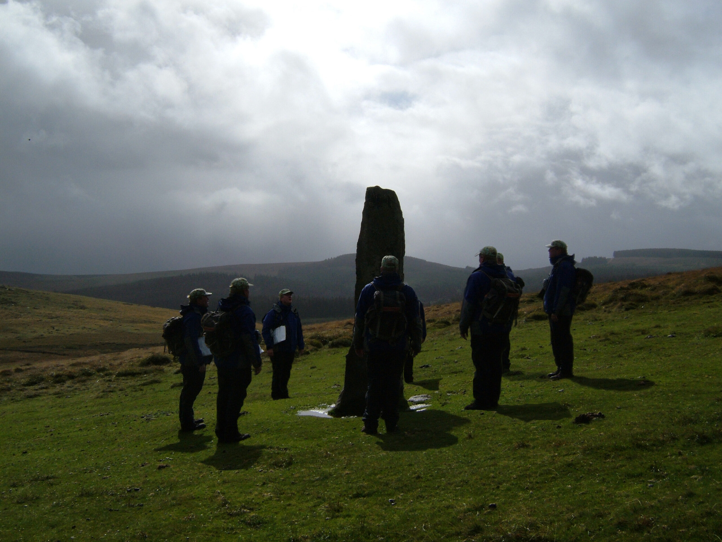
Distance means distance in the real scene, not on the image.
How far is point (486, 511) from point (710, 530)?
1772mm

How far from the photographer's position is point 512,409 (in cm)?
862

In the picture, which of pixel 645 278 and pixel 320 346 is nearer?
pixel 320 346

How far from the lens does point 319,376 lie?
18250mm

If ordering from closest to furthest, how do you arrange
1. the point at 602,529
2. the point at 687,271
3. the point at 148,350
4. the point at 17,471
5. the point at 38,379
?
the point at 602,529, the point at 17,471, the point at 38,379, the point at 687,271, the point at 148,350

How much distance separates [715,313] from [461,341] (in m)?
8.75

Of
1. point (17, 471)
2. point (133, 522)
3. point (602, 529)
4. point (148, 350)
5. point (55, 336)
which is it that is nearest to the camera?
point (602, 529)

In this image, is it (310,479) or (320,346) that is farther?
(320,346)

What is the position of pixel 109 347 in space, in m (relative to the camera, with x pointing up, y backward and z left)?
(-7.84, -55.12, 25.95)

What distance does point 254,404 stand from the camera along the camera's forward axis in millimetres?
13250

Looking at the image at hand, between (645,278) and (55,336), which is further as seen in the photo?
(55,336)

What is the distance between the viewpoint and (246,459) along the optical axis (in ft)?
25.5

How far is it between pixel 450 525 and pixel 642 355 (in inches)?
355

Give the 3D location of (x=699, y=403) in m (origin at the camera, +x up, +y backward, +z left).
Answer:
(-1.75, -7.04, -4.45)

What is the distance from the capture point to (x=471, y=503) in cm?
520

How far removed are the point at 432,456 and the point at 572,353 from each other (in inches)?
208

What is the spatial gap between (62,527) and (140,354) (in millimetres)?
32144

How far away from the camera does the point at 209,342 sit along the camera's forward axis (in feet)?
30.1

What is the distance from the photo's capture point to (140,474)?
7.81 metres

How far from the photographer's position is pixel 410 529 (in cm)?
490

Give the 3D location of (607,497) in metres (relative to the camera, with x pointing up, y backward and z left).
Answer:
(-2.07, -4.90, -2.26)

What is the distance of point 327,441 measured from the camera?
809 cm

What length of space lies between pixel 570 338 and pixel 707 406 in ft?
13.1
